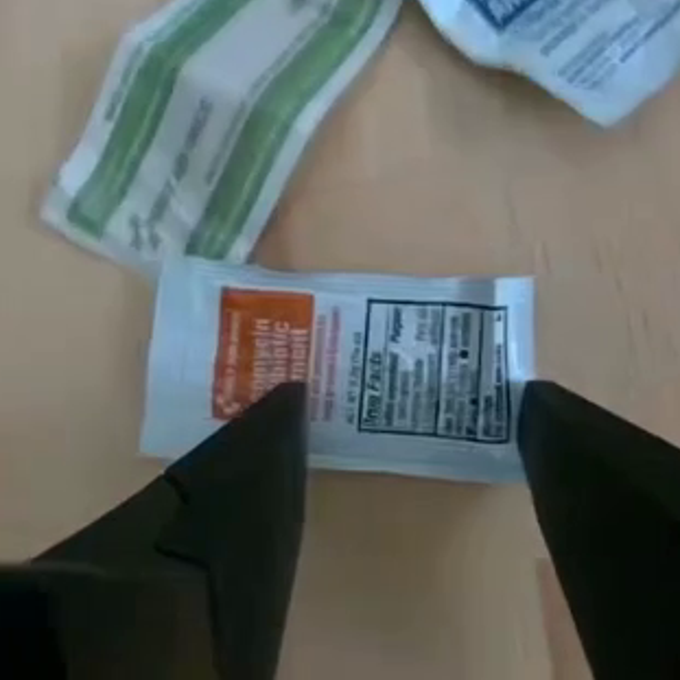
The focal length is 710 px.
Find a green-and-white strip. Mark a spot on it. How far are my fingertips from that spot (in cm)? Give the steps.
Where the fingertips would meet: at (427, 406), depth ≈ 10.9 cm
Green-and-white strip: at (237, 66), depth ≈ 11.4 cm
Forward = object depth - fingertip depth = 11.4 - 10.9 = 0.5 cm
Right of the fingertips ≈ -3.0 cm
Down from the fingertips ≈ -5.4 cm
Distance = √(forward² + right² + down²) = √(0.5² + (-3.0)² + (-5.4)²) = 6.2 cm
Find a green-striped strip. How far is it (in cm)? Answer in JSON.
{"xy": [294, 88], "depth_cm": 11.3}
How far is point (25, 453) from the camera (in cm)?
11.5
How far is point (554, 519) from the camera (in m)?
0.093
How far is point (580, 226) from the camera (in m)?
0.110
